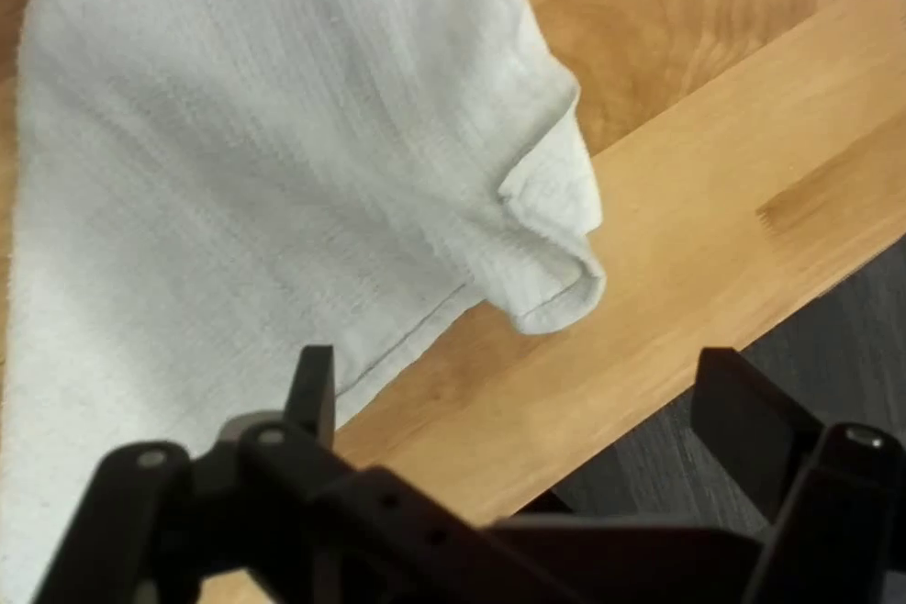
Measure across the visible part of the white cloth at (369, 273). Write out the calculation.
True span ≈ 24.5 cm
Opposite edges: (12, 273), (602, 273)
Apparent span = 602 - 12 = 590 px
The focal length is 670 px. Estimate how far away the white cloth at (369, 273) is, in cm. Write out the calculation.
Distance from the camera = focal length · true span / apparent span = 670 · 24.5 / 590 = 27.8 cm
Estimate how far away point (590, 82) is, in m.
0.321
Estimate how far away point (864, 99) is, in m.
0.370
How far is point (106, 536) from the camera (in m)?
0.089
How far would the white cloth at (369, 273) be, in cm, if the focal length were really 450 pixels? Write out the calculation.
Distance from the camera = focal length · true span / apparent span = 450 · 24.5 / 590 = 18.7 cm
